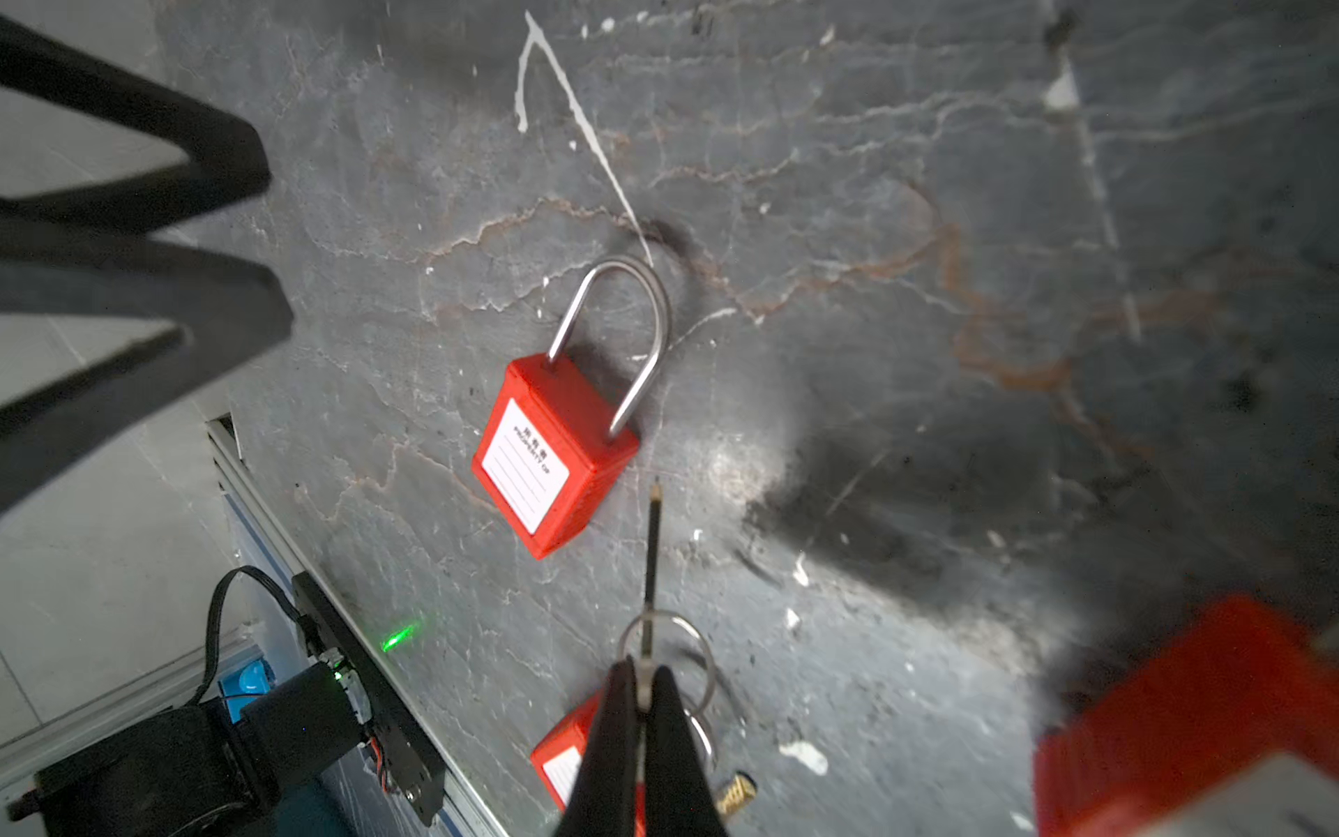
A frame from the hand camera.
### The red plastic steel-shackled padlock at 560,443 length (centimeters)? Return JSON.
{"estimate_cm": 8.2}

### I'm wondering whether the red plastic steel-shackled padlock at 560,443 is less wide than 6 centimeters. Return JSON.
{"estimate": true}

